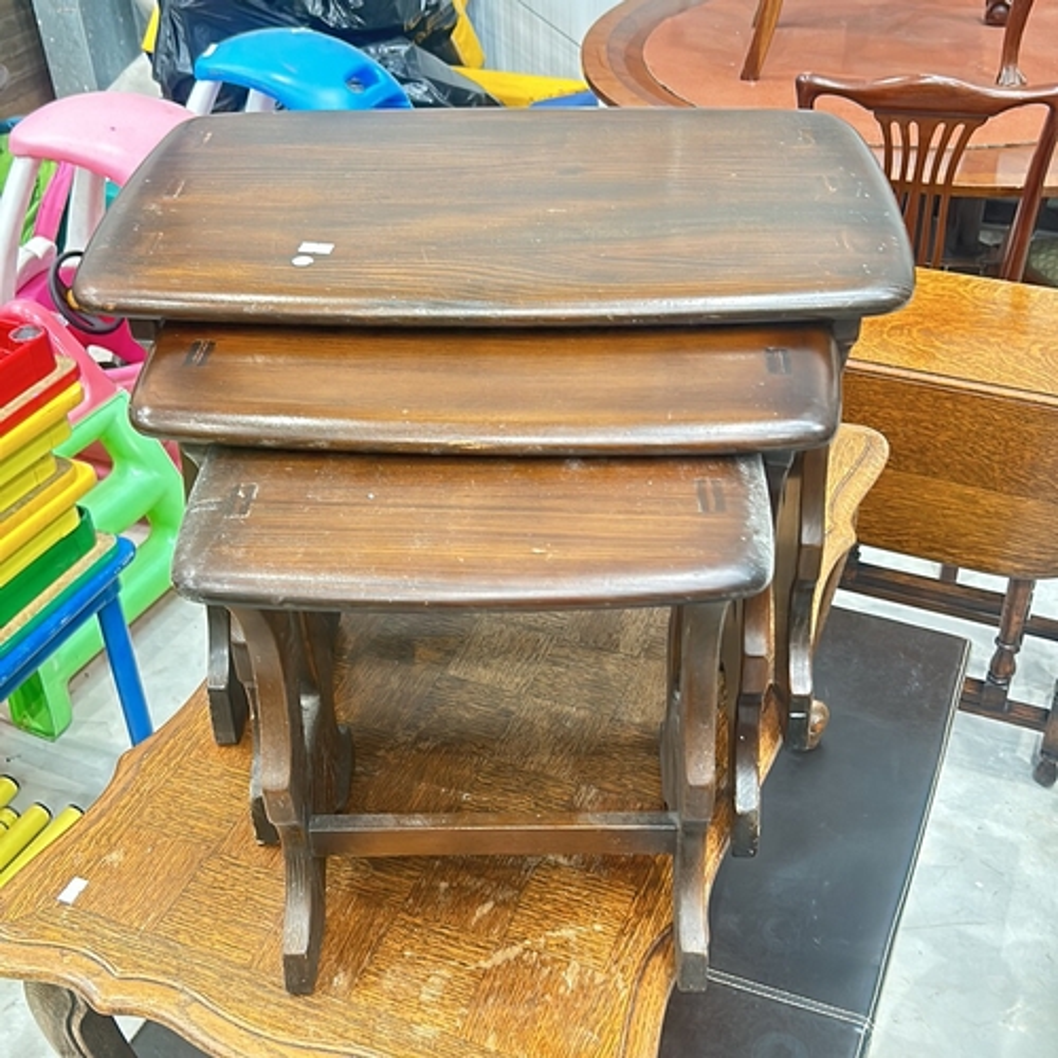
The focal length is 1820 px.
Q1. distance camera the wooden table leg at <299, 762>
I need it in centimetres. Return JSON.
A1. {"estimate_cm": 133.2}

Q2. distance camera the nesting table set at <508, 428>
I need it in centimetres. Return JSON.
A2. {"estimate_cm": 116.1}

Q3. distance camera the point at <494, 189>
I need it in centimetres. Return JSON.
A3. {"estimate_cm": 131.2}

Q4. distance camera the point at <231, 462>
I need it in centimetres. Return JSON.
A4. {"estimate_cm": 121.8}

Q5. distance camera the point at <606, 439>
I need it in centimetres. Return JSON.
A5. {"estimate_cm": 116.0}

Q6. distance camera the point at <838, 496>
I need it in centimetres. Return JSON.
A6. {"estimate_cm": 175.7}

